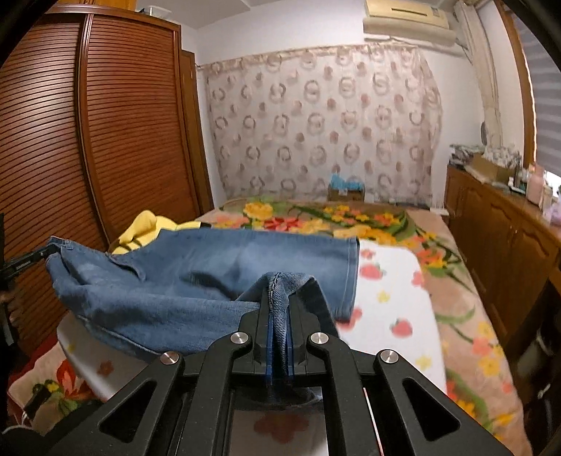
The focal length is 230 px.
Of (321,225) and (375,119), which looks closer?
(321,225)

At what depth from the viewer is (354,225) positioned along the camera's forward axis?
1.076 metres

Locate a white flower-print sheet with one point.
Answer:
(389, 291)

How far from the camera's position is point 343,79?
170.0cm

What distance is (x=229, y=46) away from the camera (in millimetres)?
1769

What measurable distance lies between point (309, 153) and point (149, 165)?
142.8 centimetres

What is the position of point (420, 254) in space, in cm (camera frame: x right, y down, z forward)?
(53.2, 9.4, 75.3)

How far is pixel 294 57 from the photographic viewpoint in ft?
5.629

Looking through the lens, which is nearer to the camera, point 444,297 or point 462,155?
point 444,297

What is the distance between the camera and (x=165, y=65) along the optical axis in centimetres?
101.5

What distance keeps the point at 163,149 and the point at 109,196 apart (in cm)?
45.3

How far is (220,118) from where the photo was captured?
212.6 cm

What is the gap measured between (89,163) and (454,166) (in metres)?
2.511

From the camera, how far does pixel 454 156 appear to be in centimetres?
153.7

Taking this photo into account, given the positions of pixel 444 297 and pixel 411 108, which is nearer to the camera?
pixel 444 297

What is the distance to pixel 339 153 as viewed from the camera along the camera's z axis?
1982 millimetres

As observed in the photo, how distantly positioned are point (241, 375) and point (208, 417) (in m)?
0.022

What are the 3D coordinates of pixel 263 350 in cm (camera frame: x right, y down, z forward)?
(-0.6, 4.2, 7.1)
